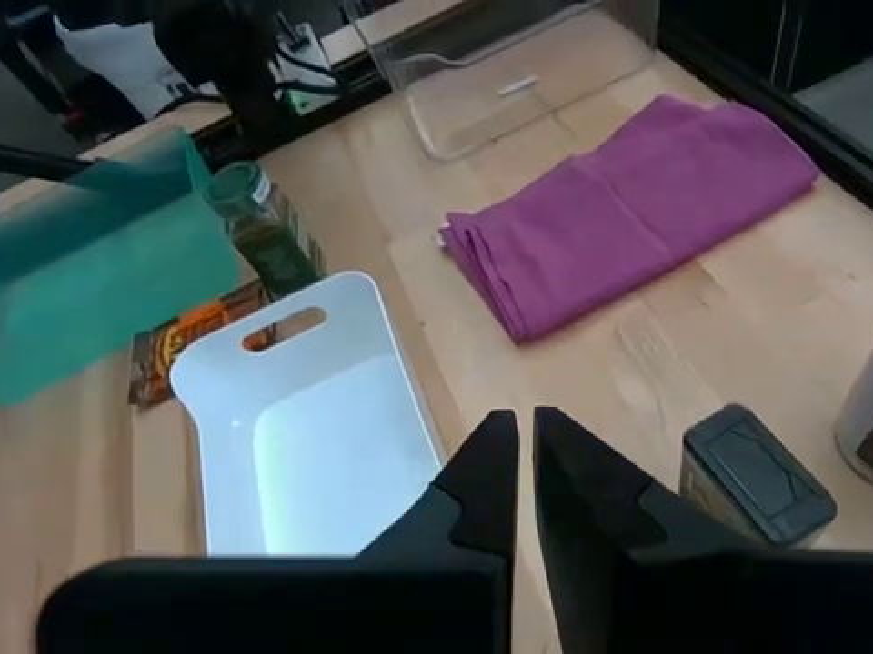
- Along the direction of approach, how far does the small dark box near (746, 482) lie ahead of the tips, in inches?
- About 4.1 in
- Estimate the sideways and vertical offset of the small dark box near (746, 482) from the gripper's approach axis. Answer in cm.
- Right by 10.3 cm, down by 8.5 cm
